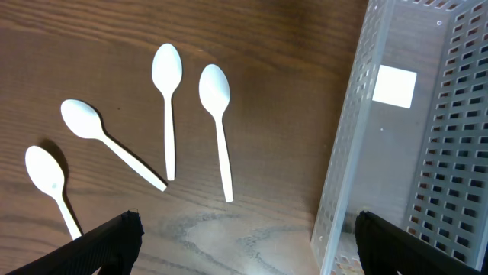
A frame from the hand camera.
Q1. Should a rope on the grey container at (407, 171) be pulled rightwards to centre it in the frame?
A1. no

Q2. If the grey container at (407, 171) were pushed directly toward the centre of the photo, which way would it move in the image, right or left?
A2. left

